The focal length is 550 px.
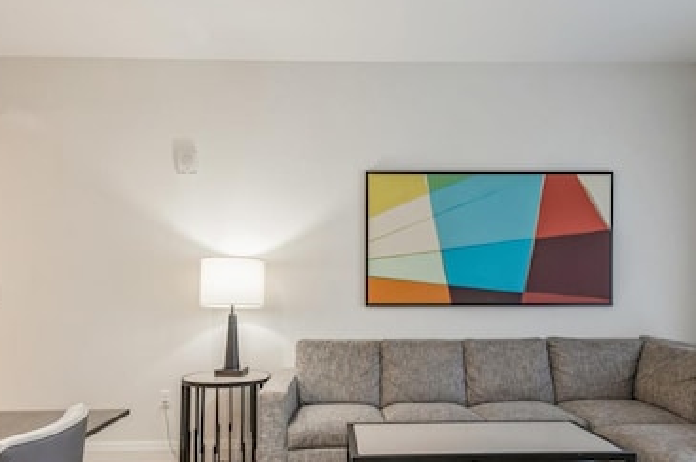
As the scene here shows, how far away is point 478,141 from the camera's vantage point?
3.79 m

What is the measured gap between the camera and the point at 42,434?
1.13m

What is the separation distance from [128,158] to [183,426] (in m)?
1.83

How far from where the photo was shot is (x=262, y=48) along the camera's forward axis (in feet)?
11.9

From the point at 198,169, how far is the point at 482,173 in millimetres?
1910

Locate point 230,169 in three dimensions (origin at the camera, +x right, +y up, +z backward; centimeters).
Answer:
(-78, 40, -376)

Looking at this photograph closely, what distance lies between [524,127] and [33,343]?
141 inches

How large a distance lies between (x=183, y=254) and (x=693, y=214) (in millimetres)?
3500

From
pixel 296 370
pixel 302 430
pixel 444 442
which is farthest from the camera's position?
pixel 296 370

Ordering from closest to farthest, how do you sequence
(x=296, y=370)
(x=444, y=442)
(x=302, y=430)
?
(x=444, y=442) → (x=302, y=430) → (x=296, y=370)

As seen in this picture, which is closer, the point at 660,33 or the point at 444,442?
the point at 444,442

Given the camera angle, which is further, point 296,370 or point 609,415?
point 296,370

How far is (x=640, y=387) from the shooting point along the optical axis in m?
3.22

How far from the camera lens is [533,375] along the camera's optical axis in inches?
130

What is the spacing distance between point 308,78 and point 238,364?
6.41 feet

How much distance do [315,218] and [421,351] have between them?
114 cm

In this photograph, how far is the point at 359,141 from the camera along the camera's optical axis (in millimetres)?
3786

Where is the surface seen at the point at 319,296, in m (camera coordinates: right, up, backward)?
(-0.19, -0.45, -3.68)

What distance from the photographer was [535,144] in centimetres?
378

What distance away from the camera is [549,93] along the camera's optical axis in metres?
3.82

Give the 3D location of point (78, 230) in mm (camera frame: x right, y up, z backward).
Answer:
(-1784, -10, -3715)

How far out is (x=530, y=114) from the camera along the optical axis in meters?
3.81

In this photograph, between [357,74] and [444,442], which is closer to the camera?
[444,442]
